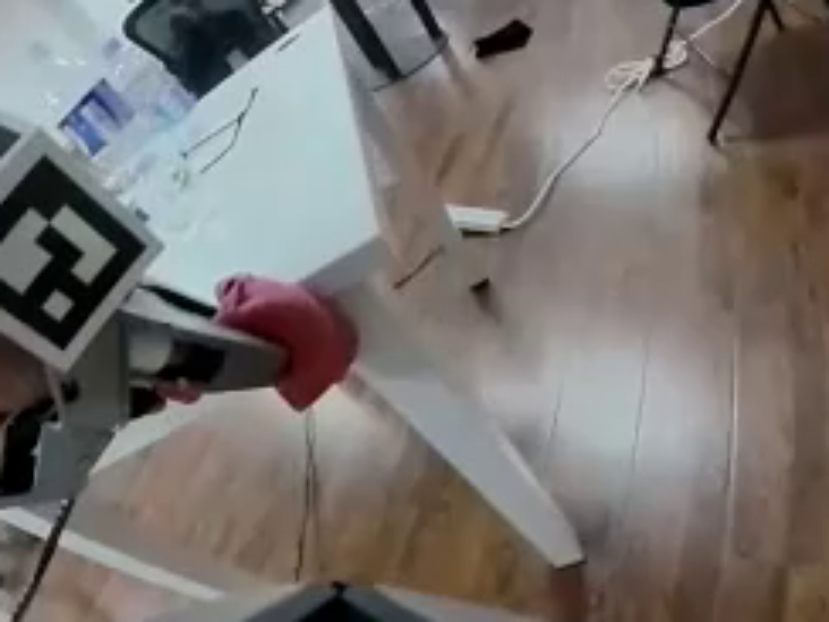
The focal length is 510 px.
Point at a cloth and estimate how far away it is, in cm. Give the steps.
Pixel: (293, 331)
Edges: (245, 276), (336, 382)
Size in pixels = sqrt((336 - 245)^2 + (382 - 276)^2) = 140 px
Actual size ≈ 8.3 cm
Depth = focal length * actual size / size in pixels = 510 * 8.3 / 140 = 30.2 cm
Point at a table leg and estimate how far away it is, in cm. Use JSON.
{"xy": [473, 440], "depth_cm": 47.6}
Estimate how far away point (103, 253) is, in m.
0.180
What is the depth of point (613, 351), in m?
0.984
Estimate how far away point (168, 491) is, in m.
1.559
